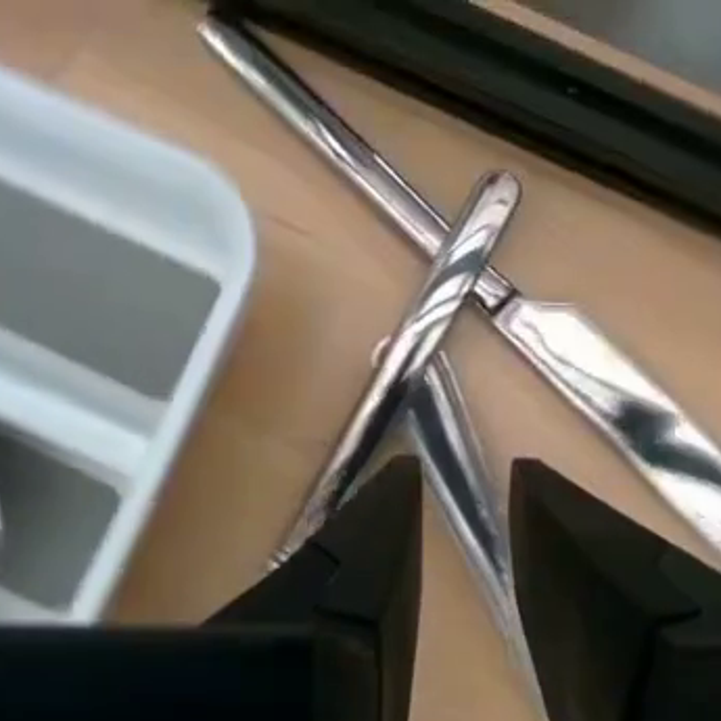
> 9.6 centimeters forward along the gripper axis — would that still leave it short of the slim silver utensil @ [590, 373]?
no
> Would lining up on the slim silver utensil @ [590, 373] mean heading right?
yes
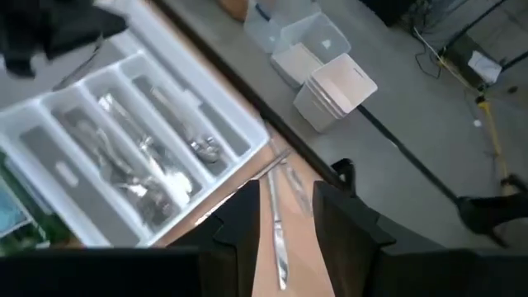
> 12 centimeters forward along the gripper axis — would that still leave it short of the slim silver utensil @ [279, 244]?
yes
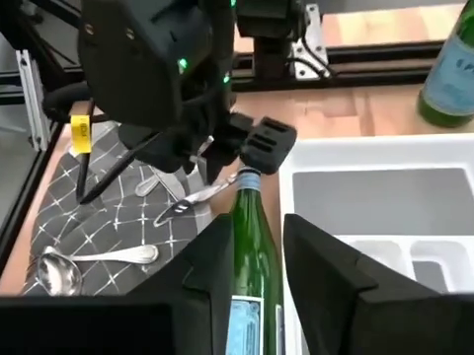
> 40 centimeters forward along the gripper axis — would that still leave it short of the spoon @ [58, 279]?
no
